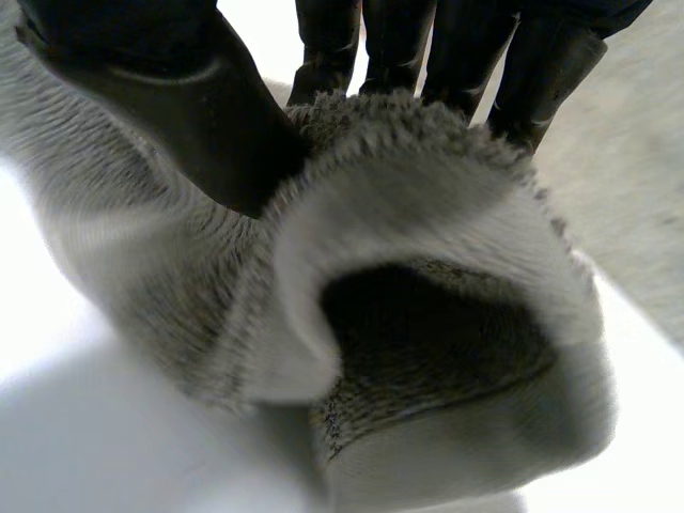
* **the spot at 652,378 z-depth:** 46.2 cm
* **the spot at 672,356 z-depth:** 53.9 cm
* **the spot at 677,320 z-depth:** 55.9 cm
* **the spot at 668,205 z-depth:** 53.5 cm
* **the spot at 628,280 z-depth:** 57.8 cm
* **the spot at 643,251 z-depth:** 56.1 cm
